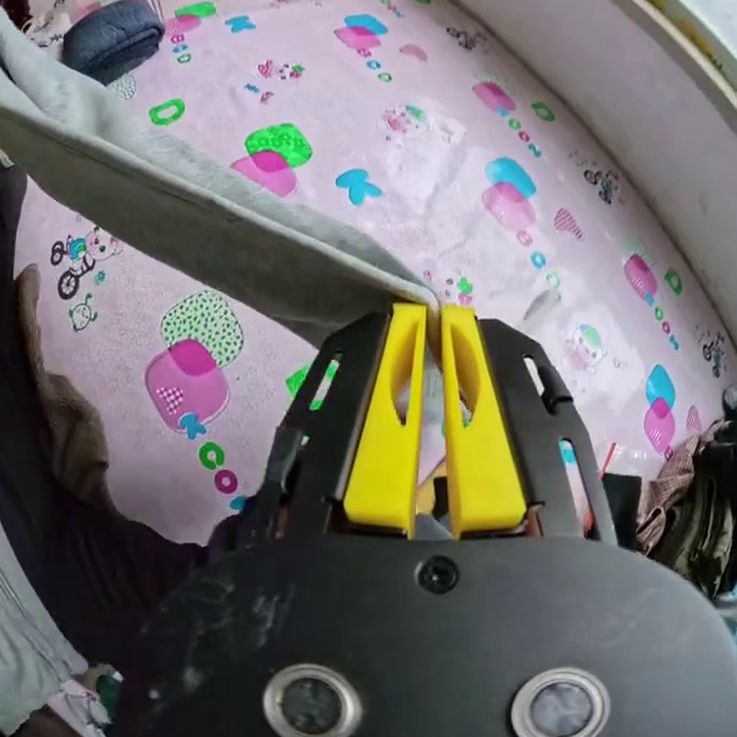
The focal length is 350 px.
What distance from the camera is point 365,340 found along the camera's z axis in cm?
10.0

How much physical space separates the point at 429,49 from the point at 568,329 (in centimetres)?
76.4

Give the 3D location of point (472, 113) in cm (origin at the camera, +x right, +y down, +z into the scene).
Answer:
(21.4, -55.7, 61.2)

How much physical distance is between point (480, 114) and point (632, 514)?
0.88 meters

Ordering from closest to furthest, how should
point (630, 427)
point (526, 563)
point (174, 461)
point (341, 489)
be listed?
point (526, 563) < point (341, 489) < point (174, 461) < point (630, 427)

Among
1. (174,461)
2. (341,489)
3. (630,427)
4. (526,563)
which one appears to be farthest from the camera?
(630,427)

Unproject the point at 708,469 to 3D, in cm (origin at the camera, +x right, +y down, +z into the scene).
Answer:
(68.0, 25.4, 50.0)

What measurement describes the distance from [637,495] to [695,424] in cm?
31.8

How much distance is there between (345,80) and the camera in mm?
561

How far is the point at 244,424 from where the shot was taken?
17.68 inches

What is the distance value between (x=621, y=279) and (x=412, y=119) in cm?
57.2

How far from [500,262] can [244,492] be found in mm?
531

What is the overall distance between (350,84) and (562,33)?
616mm

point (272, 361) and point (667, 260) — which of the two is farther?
point (667, 260)

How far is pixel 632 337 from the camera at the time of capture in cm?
60.1

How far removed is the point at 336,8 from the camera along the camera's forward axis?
597mm

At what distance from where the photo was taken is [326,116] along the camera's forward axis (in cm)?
53.8

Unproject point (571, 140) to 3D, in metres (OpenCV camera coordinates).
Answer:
(0.512, -0.575, 0.670)

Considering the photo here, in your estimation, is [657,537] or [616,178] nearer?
[657,537]

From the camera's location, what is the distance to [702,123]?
0.42 m

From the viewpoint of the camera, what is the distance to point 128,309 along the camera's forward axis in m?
0.43

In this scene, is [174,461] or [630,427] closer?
[174,461]

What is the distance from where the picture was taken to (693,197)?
56.8 cm
